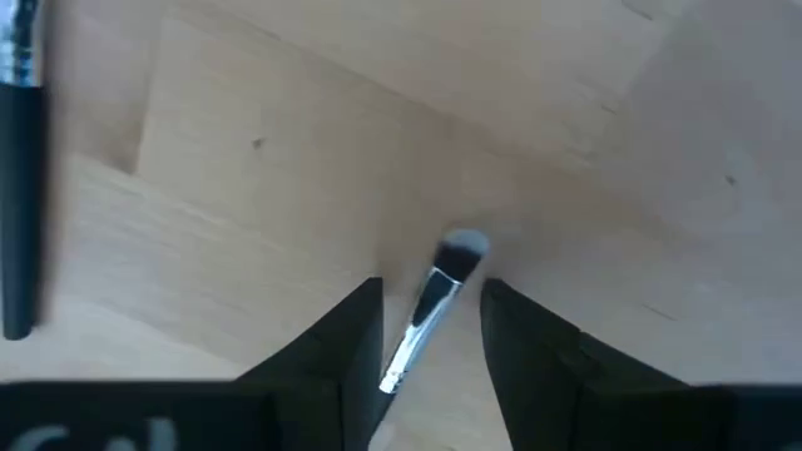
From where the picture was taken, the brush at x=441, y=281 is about 4.2in away.
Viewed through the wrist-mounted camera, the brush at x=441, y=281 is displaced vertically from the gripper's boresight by 0.2in up.
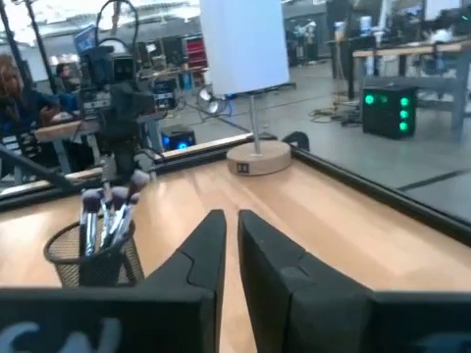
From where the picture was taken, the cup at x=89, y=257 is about 12.2in away.
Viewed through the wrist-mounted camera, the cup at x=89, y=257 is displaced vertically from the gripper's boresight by 4.9in down.
